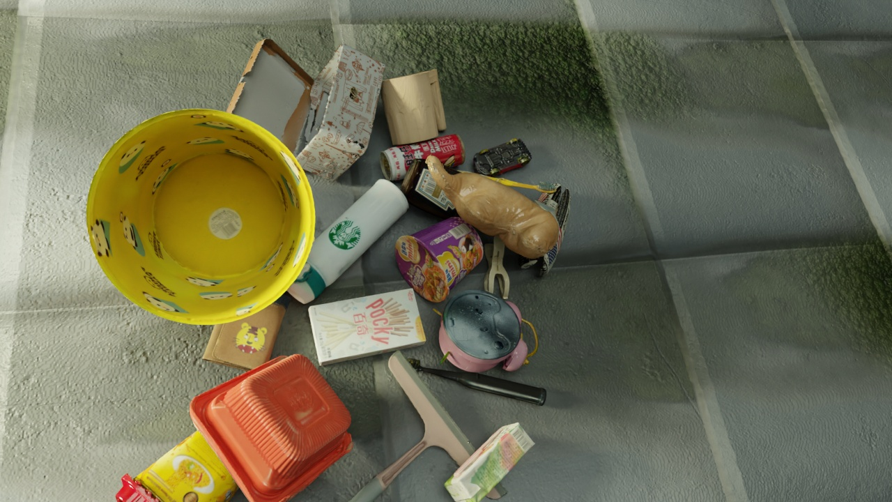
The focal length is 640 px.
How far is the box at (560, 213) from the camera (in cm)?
104.1
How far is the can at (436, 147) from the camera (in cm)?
104.9
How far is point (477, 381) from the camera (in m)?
0.917
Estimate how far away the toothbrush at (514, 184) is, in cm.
105.2
